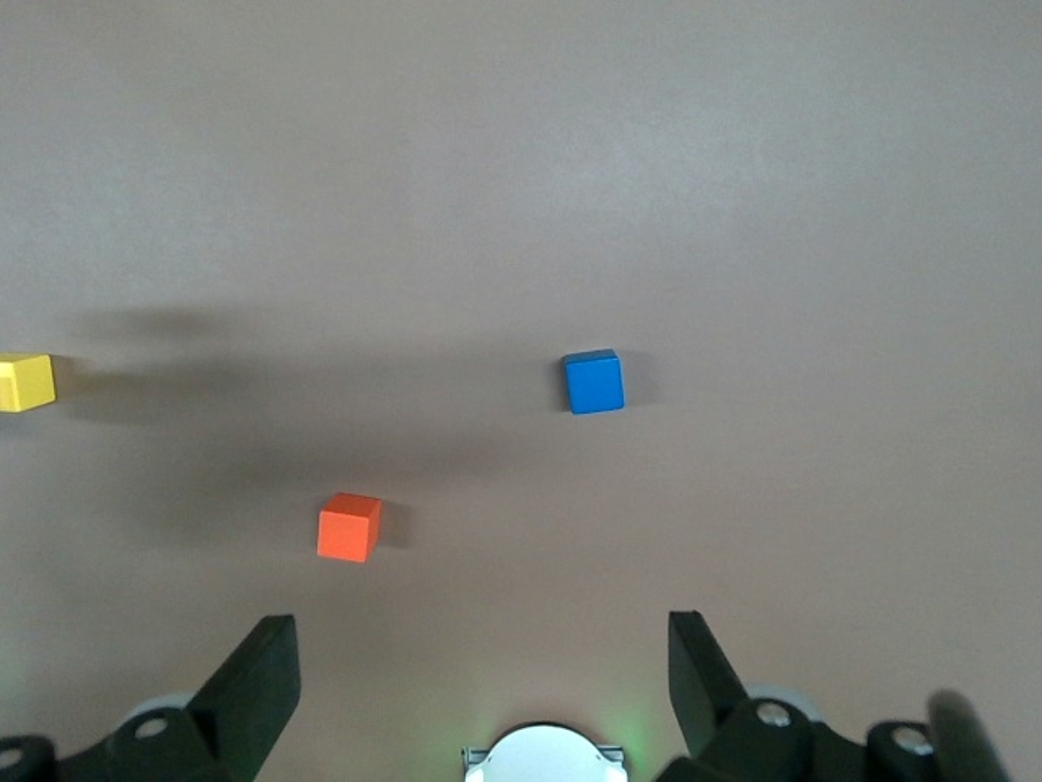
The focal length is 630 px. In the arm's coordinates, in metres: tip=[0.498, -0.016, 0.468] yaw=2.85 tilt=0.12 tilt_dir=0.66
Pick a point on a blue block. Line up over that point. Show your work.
Blue block: pixel (591, 373)
Spot straight below the gripper: (543, 351)
Offset right in the image ≈ 0.045 m
Offset up in the image ≈ -0.012 m
Image right, in the arm's axes = (cos(yaw), sin(yaw)) = (cos(2.85), sin(2.85)) = (-0.958, 0.287)
Image up, in the arm's axes = (-sin(yaw), cos(yaw)) = (-0.287, -0.958)
Move = offset right · image right + offset up · image up = 0.045 · (-0.958, 0.287) + (-0.012) · (-0.287, -0.958) = (-0.040, 0.024) m
Goal = tip + move = (0.498, -0.016) + (-0.040, 0.024) = (0.458, 0.008) m
Distance to move = √((-0.040)² + 0.024²) = 0.047 m
Already lined up (within 0.02 m)? 0.047 ≥ 0.02, so no
